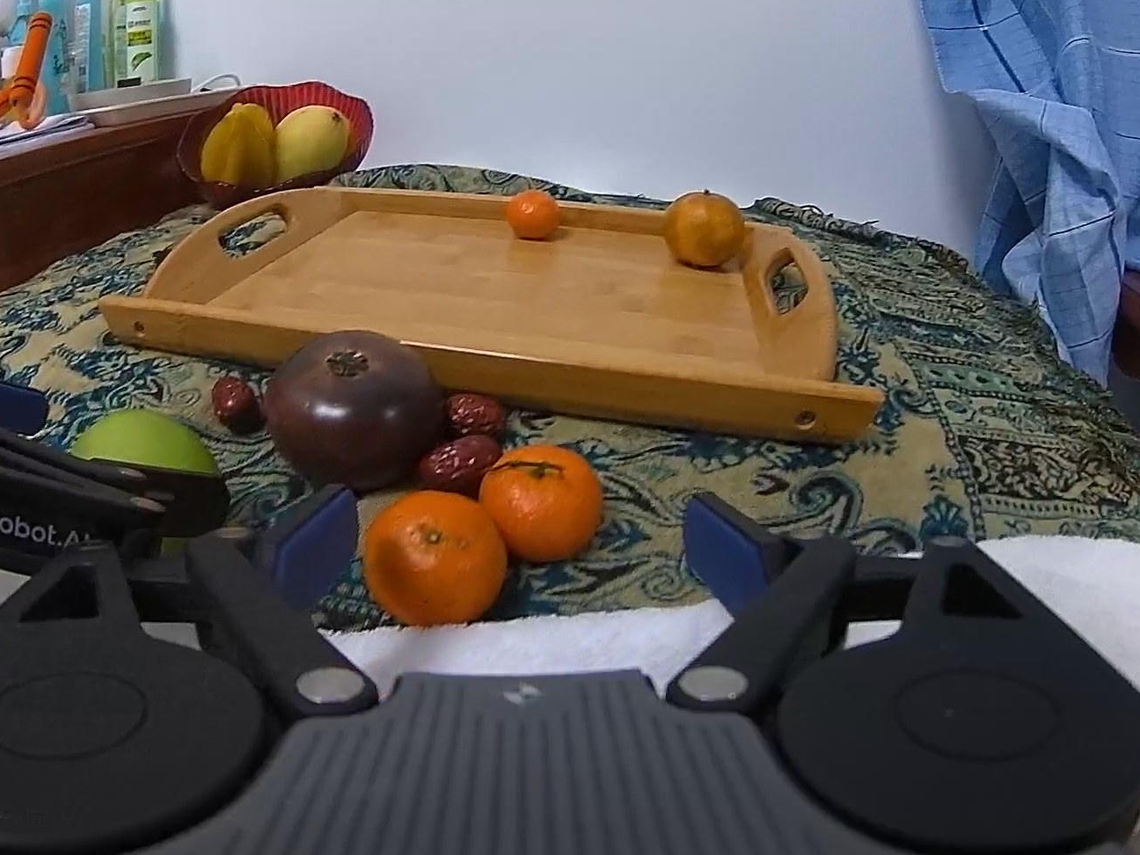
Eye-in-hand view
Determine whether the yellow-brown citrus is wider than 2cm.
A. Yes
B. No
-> A.
